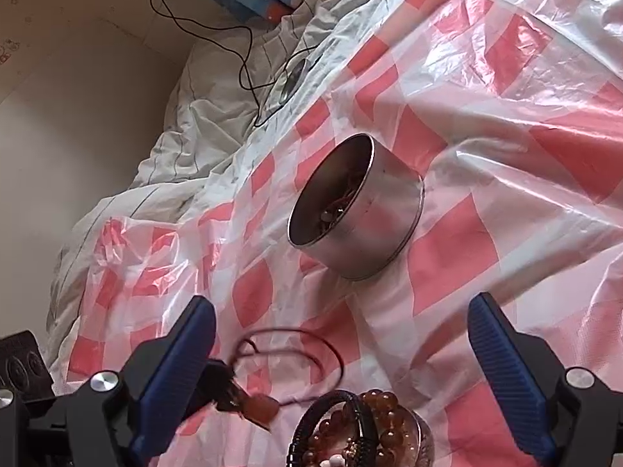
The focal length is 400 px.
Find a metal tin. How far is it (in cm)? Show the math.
Pixel: (384, 202)
Edge pixels: (324, 264), (393, 154)
Span in pixels = √((393 − 324)² + (264 − 154)²) = 130 px
Physical span ≈ 8.9 cm
Distance from the camera = focal length × physical span / span in pixels = 400 × 8.9 / 130 = 27.4 cm
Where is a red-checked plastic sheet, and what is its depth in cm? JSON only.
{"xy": [615, 87], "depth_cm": 16.1}
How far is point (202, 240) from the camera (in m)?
0.560
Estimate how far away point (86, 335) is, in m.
0.453
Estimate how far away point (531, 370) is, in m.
0.077
